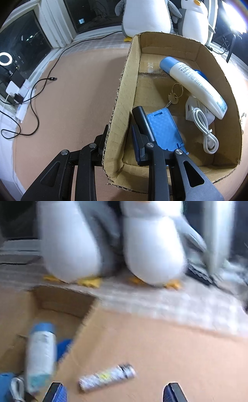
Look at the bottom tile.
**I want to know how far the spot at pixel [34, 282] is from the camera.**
Approximately 0.562 metres.

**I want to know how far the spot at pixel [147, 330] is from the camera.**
Approximately 0.405 metres.

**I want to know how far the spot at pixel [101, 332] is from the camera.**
Approximately 0.409 metres.

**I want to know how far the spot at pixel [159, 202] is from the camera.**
Approximately 0.368 metres.

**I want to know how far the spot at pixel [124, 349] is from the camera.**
Approximately 0.382 metres.

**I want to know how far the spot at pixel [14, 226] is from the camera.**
Approximately 0.694 metres.

